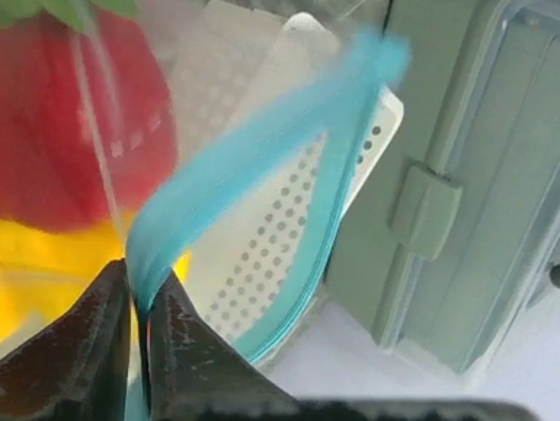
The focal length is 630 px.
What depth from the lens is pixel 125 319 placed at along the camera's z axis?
102 millimetres

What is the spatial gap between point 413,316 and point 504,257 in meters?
0.143

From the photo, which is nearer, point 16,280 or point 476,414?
point 476,414

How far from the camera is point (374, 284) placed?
2.443 ft

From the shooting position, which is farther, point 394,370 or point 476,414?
point 394,370

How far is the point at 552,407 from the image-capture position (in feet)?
2.632

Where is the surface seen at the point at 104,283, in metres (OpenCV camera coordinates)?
(-0.035, 0.015, 0.122)

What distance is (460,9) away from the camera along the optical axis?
0.568m

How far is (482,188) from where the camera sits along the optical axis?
0.626 metres

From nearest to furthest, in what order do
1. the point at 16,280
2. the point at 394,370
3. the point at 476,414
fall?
1. the point at 476,414
2. the point at 16,280
3. the point at 394,370

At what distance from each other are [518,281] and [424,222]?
0.333ft

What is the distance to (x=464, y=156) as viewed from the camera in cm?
62.3

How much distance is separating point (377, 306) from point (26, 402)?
2.312 feet

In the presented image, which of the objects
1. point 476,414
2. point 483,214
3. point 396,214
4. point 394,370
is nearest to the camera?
point 476,414

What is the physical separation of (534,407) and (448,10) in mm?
491

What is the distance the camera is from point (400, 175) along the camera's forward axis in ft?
2.182

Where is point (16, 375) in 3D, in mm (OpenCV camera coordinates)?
(-34, 21, 77)

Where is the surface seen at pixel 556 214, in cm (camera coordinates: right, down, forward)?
(23.7, 0.3, 60.0)

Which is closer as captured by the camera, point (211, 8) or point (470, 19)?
point (211, 8)

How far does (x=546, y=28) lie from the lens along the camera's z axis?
54.6 centimetres

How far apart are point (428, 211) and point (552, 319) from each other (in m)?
0.295

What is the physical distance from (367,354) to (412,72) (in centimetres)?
42.7

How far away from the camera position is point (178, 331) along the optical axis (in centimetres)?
9.9
